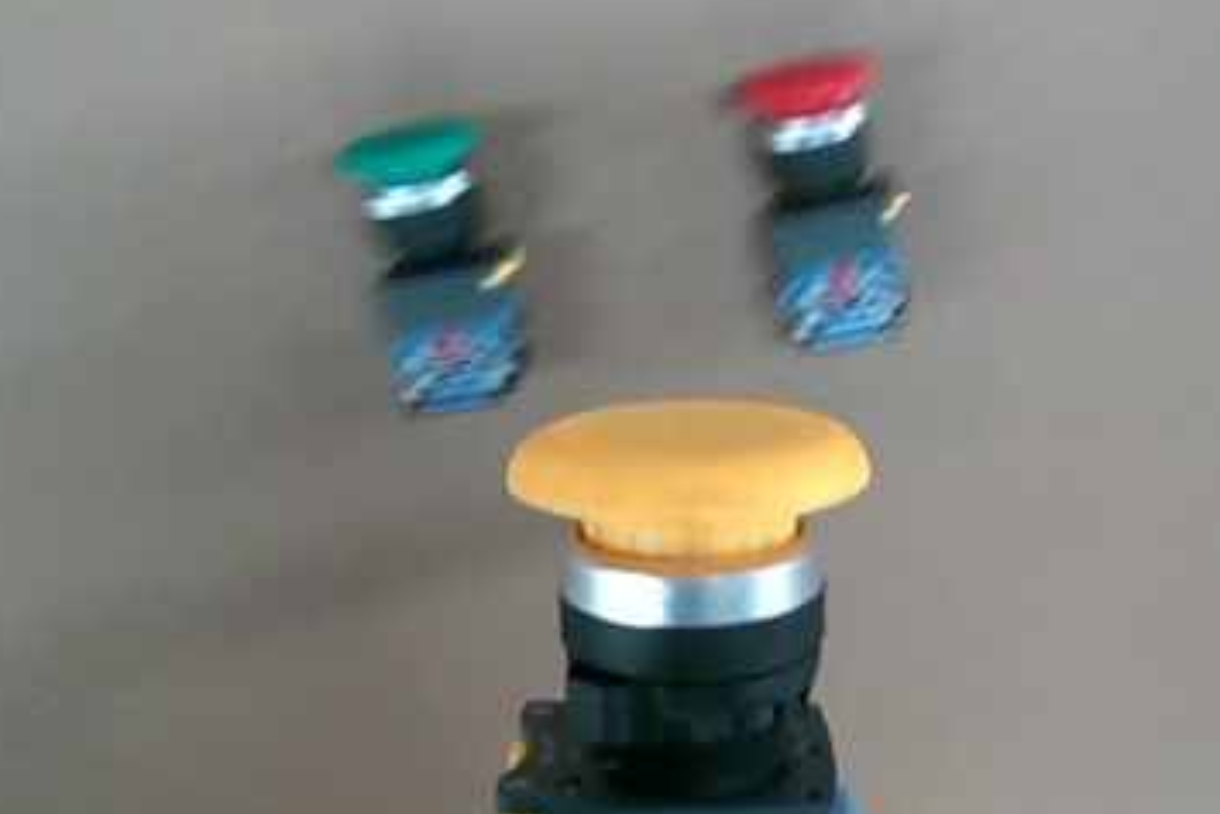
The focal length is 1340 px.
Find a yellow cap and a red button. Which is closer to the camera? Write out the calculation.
Yellow cap: pixel (661, 479), depth ≈ 14.2 cm
Red button: pixel (799, 87), depth ≈ 36.5 cm
Comparison: 14.2 < 36.5
Closer: yellow cap
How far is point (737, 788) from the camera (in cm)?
14.7
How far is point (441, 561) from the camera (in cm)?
43.3
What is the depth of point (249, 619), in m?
0.435
